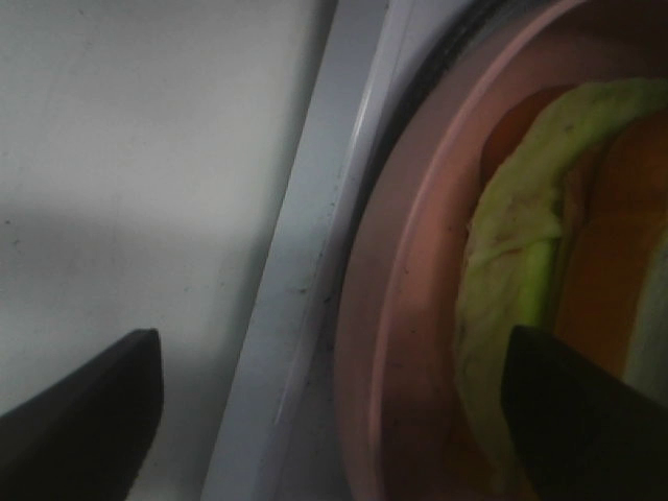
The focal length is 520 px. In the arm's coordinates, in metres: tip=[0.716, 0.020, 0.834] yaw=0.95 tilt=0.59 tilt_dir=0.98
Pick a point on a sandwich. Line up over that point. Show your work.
Sandwich: pixel (543, 292)
Spot straight below the gripper: (203, 255)
Offset right in the image ≈ 0.078 m
Offset up in the image ≈ -0.002 m
Image right, in the arm's axes = (cos(yaw), sin(yaw)) = (cos(0.95), sin(0.95)) = (0.582, 0.813)
Image up, in the arm's axes = (-sin(yaw), cos(yaw)) = (-0.813, 0.582)
Move = offset right × image right + offset up × image up = 0.078 × (0.582, 0.813) + (-0.002) × (-0.813, 0.582) = (0.047, 0.062) m
New position = tip + move = (0.716, 0.020) + (0.047, 0.062) = (0.763, 0.082) m
Length of the move = √(0.047² + 0.062²) = 0.078 m
Lined up before the move (within 0.02 m)? 0.078 ≥ 0.02, so no
